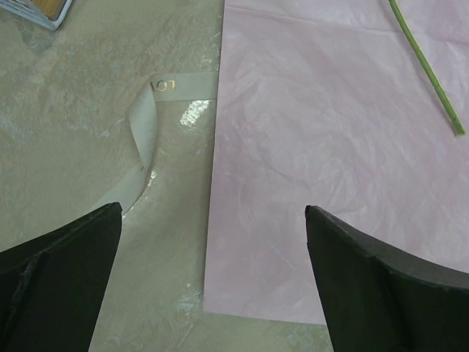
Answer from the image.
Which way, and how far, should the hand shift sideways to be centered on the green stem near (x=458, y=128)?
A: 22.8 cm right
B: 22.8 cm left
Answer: A
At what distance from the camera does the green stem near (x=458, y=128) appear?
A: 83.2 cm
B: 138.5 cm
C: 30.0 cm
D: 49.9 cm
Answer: C
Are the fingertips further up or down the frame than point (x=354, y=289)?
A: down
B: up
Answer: B
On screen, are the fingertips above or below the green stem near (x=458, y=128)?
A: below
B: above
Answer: A
